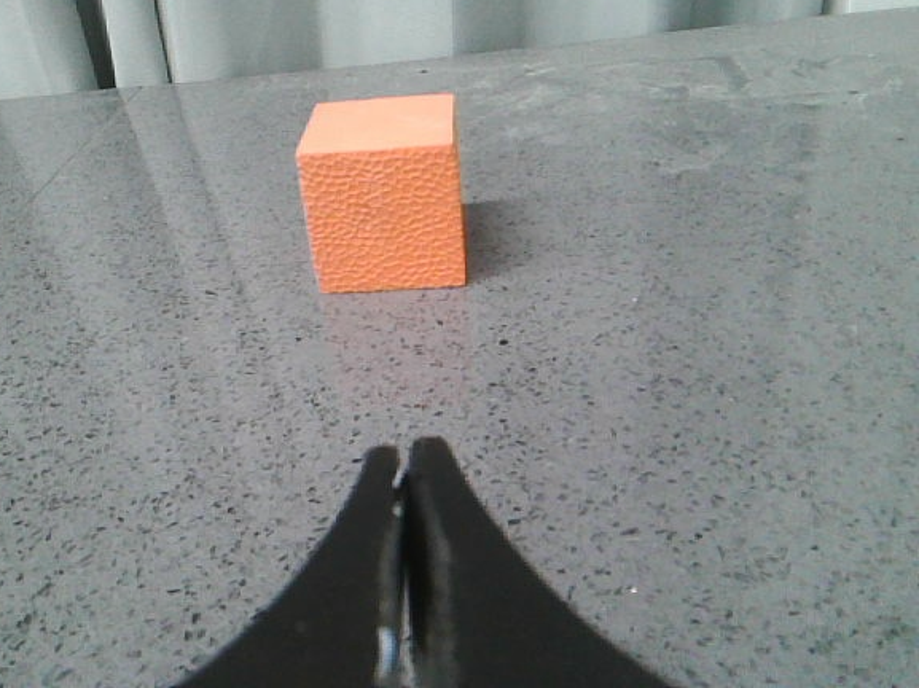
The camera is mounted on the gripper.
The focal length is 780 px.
> Tell me the width of the orange cube at [375, 158] in the real world. Give it in centimetres. Leave out the unit.
5.9
> Camera distance of the orange cube at [375, 158] in centimetres? Leave out the unit.
28.2
